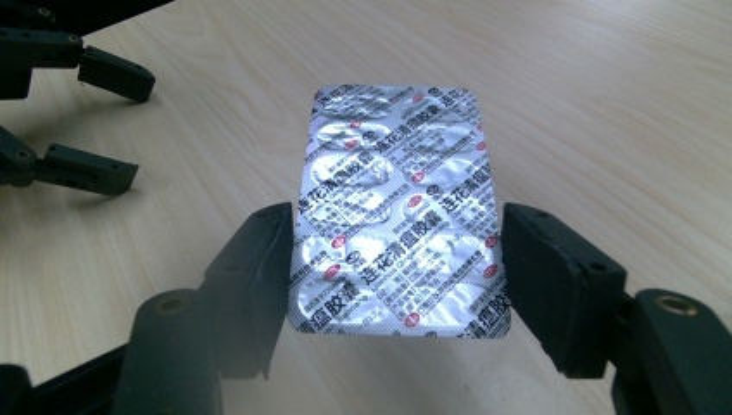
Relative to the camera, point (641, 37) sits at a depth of 27 centimeters.
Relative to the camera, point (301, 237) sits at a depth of 9 centimeters.
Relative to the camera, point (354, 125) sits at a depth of 10 centimeters.
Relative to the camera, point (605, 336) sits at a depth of 7 centimeters.
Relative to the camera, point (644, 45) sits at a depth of 26 centimeters.
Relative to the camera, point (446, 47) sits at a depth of 27 centimeters.
